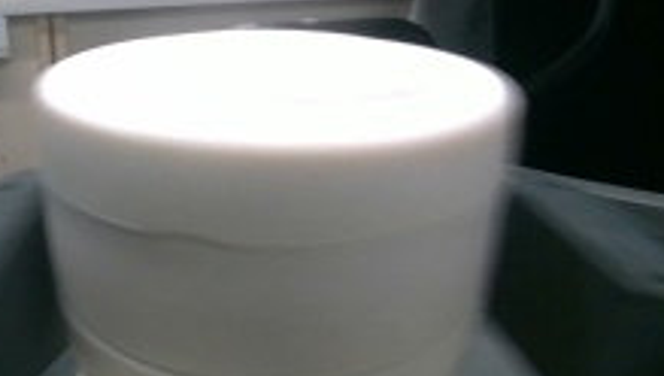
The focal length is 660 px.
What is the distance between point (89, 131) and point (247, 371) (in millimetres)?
30

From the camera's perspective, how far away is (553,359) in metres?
0.088

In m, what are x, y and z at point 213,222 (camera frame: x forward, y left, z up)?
(0.063, 0.011, -0.003)

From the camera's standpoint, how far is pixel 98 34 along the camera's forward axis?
138.5 centimetres

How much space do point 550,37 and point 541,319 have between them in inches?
57.87

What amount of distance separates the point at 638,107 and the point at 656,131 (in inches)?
2.30

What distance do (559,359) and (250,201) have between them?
47 mm

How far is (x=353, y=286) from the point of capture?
0.220ft

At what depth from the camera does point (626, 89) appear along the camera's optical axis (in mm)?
1457

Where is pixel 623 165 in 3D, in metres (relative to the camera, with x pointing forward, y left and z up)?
(1.504, -0.593, 0.049)

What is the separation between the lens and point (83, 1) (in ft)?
4.351

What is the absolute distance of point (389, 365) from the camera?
0.073 meters

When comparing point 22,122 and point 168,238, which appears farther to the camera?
point 22,122

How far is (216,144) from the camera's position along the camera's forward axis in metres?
0.061

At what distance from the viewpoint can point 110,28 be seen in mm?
1393

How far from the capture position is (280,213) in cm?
6.3

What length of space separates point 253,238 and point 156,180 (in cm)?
1.1

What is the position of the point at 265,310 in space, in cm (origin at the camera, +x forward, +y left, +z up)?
(6.6, 0.7, -1.2)

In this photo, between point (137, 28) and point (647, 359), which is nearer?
point (647, 359)

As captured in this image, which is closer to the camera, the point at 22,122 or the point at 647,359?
the point at 647,359
